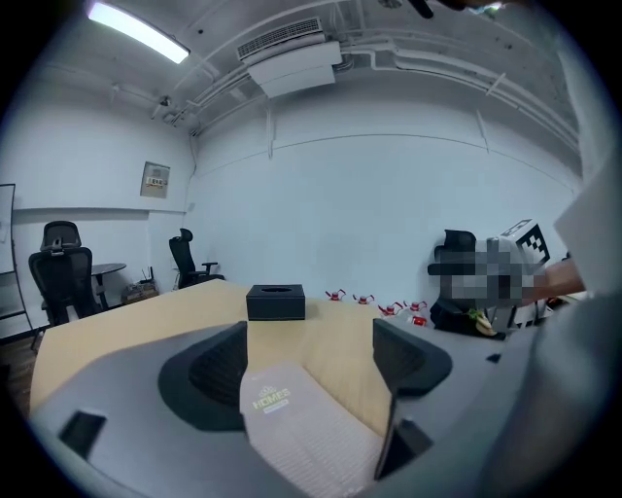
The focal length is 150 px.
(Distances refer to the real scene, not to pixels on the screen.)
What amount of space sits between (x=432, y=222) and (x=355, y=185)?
812 mm

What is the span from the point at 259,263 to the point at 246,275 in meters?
0.304

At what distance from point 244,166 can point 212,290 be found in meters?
1.696

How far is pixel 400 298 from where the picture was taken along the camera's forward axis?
4.149 feet

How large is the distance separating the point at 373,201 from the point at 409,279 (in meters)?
0.811

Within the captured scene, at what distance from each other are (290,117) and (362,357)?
2279 mm

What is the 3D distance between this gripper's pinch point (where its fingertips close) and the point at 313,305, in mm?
526

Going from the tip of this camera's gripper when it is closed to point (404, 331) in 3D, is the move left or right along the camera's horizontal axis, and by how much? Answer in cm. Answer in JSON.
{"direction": "right", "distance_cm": 4.0}

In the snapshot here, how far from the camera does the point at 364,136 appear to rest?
1218 mm

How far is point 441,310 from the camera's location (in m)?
0.809

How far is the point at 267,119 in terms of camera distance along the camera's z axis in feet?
4.801

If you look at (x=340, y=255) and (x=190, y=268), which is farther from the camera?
(x=190, y=268)

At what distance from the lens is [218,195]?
1875 mm

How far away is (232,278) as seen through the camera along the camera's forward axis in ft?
6.272

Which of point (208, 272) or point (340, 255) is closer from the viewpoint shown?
point (340, 255)

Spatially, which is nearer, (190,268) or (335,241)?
(335,241)

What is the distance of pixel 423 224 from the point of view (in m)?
1.144

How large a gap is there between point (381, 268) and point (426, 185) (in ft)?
2.979

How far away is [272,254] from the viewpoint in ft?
5.434

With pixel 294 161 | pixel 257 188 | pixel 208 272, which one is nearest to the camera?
pixel 294 161

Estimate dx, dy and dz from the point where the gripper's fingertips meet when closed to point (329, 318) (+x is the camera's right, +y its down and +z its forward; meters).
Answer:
(0.059, 0.196, 0.395)

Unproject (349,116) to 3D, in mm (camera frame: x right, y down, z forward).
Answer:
(413, -1470, 1242)

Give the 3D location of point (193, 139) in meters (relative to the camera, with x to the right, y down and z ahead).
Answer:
(-2.160, -2.041, 1.863)

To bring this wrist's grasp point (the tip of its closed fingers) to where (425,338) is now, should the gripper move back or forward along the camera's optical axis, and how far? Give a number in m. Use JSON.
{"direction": "back", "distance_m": 0.063}

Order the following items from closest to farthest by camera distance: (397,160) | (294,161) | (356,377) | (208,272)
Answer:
(356,377) → (397,160) → (294,161) → (208,272)

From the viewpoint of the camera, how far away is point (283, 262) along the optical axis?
63.80 inches

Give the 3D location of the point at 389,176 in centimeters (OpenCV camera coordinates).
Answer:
(72.9, -69.6, 119.8)
